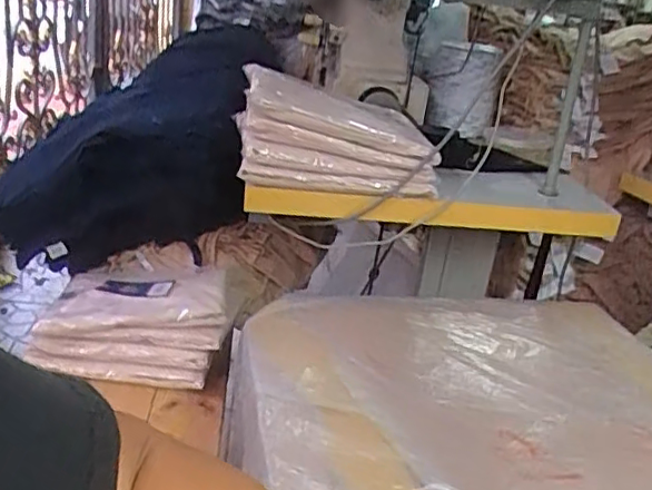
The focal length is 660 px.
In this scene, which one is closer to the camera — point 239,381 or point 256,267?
point 239,381

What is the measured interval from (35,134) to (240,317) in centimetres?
191.4

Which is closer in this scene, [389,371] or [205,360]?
[389,371]

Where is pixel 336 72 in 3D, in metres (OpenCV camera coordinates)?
(0.017, -0.278, 1.062)

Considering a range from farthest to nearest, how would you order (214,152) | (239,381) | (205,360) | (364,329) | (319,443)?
(214,152) → (205,360) → (364,329) → (239,381) → (319,443)

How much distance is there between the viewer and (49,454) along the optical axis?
230 millimetres

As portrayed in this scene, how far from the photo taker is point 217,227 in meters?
1.11

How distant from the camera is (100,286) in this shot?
1019mm

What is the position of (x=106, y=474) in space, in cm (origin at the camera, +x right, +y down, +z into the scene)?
(-8.1, 8.5, 24.3)

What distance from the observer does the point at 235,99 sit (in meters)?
1.04

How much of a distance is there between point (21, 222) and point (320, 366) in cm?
64.6

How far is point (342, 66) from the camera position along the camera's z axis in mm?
1052

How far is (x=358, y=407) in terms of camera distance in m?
0.63

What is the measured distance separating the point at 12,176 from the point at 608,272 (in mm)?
1179

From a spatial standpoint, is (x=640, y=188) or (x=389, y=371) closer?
(x=389, y=371)

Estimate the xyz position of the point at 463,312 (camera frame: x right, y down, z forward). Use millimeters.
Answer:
(174, 85, 829)

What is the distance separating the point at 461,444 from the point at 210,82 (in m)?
0.77

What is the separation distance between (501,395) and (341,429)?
187 millimetres

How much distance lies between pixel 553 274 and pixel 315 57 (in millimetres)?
648

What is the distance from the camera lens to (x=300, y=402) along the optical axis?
0.62 m

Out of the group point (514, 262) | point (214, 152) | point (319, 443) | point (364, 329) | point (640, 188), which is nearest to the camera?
point (319, 443)

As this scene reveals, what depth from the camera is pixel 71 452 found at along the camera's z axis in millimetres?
237

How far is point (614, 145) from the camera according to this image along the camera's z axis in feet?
4.12
